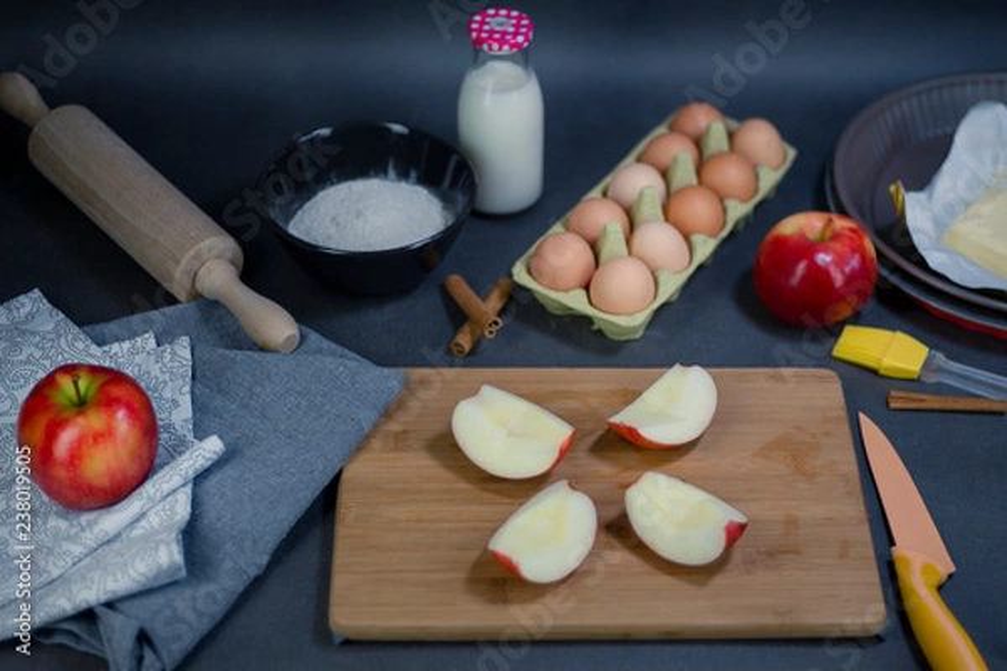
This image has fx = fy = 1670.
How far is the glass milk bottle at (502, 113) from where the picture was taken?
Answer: About 114.4cm.
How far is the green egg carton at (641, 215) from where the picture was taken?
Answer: About 113.7cm.
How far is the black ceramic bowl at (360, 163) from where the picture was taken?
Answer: About 119.2cm.
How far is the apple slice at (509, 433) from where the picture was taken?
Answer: About 101.0cm.
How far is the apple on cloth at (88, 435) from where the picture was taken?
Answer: About 94.6cm.
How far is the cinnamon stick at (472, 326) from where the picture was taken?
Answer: About 110.5cm.
